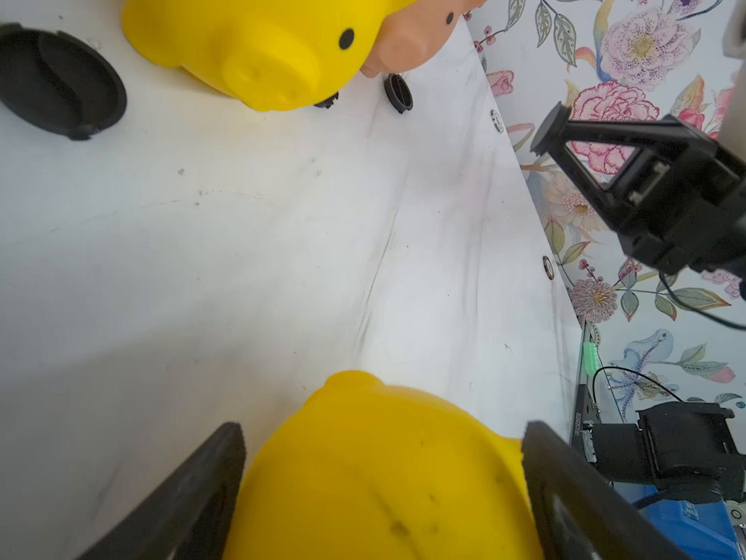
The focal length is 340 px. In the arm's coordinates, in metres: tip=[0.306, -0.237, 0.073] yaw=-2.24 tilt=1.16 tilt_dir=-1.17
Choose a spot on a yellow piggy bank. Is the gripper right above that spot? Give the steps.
Yellow piggy bank: at (270, 30)
Where the gripper would land: (261, 441)
Error right in the picture ≈ -0.056 m (as if seen from straight overhead; perspective puts the point's pixel right of the landing spot)
Error up in the picture ≈ 0.115 m
Picture right, in the arm's axes = (cos(yaw), sin(yaw)) = (cos(-2.24), sin(-2.24)) = (-0.620, -0.784)
Picture up, in the arm's axes = (-sin(yaw), cos(yaw)) = (0.784, -0.620)
Move = error right · picture right + error up · picture up = -0.056 · (-0.620, -0.784) + 0.115 · (0.784, -0.620) = (0.125, -0.027) m
New position = tip + move = (0.306, -0.237) + (0.125, -0.027) = (0.431, -0.264) m
Length of the move = √(0.125² + (-0.027)²) = 0.128 m
Lined up (within 0.02 m)? 0.128 ≥ 0.02, so no
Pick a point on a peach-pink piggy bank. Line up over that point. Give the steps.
Peach-pink piggy bank: at (416, 30)
Where the gripper would land: (261, 441)
Error right in the picture ≈ 0.031 m
Error up in the picture ≈ 0.219 m
Picture right, in the arm's axes = (cos(yaw), sin(yaw)) = (cos(-2.24), sin(-2.24)) = (-0.620, -0.784)
Picture up, in the arm's axes = (-sin(yaw), cos(yaw)) = (0.784, -0.620)
Move = error right · picture right + error up · picture up = 0.031 · (-0.620, -0.784) + 0.219 · (0.784, -0.620) = (0.152, -0.160) m
New position = tip + move = (0.306, -0.237) + (0.152, -0.160) = (0.458, -0.397) m
Length of the move = √(0.152² + (-0.160)²) = 0.221 m
Lined up before the move (within 0.02 m)? 0.221 ≥ 0.02, so no
